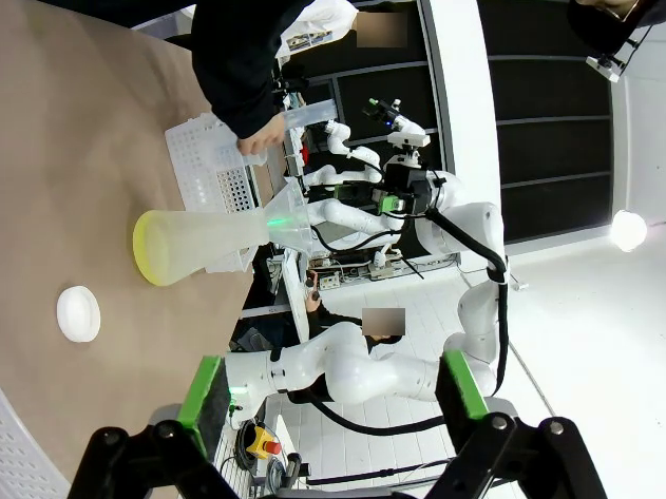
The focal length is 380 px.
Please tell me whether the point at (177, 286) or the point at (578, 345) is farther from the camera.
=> The point at (578, 345).
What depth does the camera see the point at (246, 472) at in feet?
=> 3.1 feet.
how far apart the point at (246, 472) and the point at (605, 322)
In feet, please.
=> 12.9 feet.
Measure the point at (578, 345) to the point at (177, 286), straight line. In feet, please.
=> 12.5 feet.
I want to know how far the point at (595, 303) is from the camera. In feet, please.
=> 11.8 feet.
